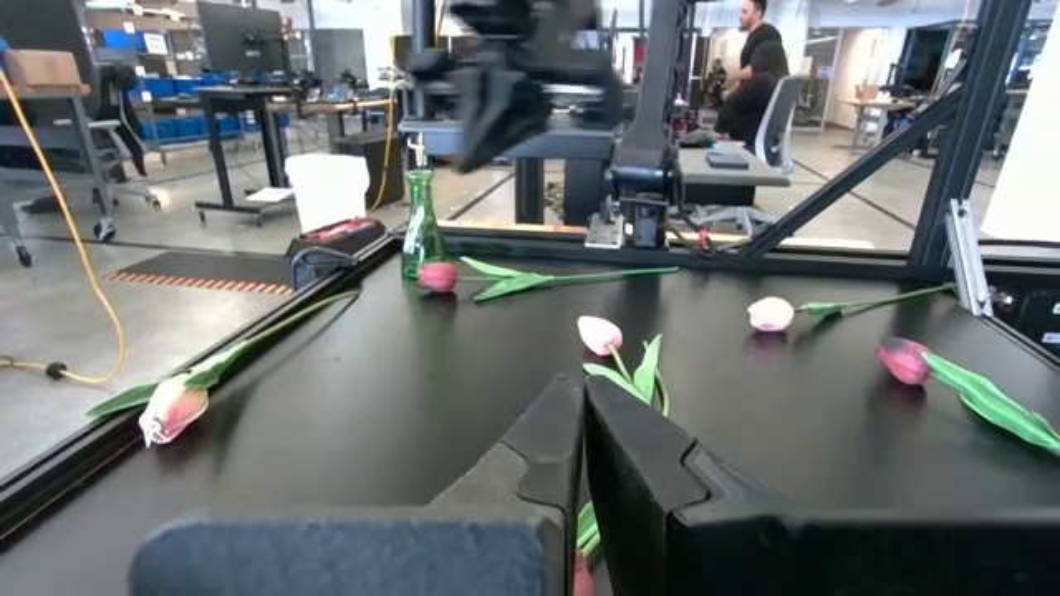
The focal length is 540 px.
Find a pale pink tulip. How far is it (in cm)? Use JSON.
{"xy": [178, 404], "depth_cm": 37.3}
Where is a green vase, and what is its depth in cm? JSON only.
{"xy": [424, 247], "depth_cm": 66.9}
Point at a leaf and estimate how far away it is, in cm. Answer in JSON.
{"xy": [514, 283], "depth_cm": 63.6}
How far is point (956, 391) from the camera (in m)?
0.445
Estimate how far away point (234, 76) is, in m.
3.678
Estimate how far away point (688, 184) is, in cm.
107.0
